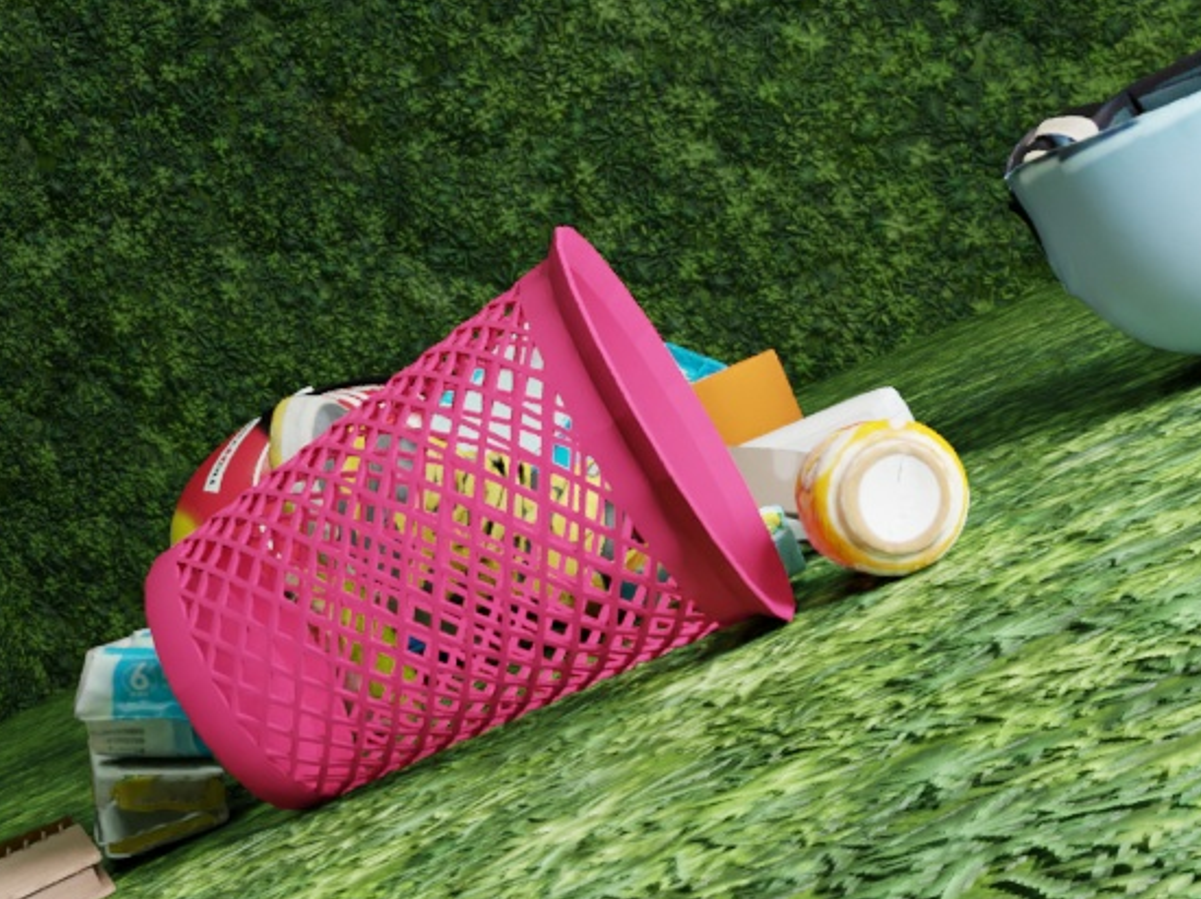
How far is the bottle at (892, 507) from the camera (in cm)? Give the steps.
Edge pixels: (794, 495), (969, 495)
Actual span ≈ 7.2 cm
Span in the image = 969 - 794 = 175 px
Focal length ≈ 2000 px
Distance from the camera = focal length × actual span / span in the image = 2000 × 7.2 / 175 = 82.3 cm
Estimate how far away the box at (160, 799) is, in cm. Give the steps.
Edge pixels: (95, 807), (229, 807)
Actual span ≈ 6.8 cm
Span in the image = 229 - 95 = 134 px
Distance from the camera = focal length × actual span / span in the image = 2000 × 6.8 / 134 = 101.5 cm
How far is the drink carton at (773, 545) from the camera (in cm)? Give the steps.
Edge pixels: (653, 568), (806, 567)
Actual span ≈ 7.3 cm
Span in the image = √((806 - 653)² + (568 - 567)²) = 153 px
Distance from the camera = focal length × actual span / span in the image = 2000 × 7.3 / 153 = 95.4 cm
